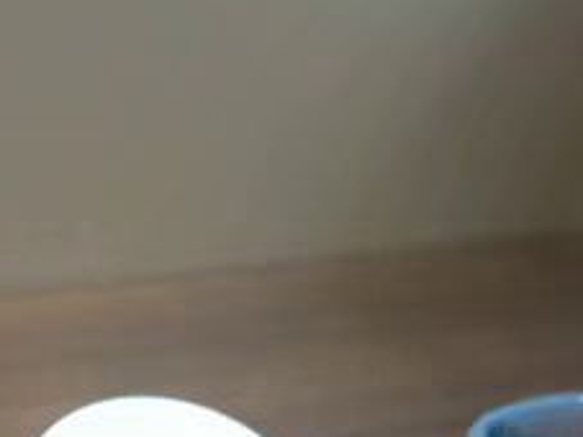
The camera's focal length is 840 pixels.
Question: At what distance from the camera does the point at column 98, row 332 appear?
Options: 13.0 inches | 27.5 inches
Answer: 27.5 inches

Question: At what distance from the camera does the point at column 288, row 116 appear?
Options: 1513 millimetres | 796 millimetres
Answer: 796 millimetres

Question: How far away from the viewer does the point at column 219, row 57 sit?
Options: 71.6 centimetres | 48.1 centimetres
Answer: 71.6 centimetres

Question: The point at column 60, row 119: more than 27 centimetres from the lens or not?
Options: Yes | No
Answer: Yes

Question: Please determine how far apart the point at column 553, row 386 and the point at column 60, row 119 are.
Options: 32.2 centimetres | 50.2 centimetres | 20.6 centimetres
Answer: 50.2 centimetres

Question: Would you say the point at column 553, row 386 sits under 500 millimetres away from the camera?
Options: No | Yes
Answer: No

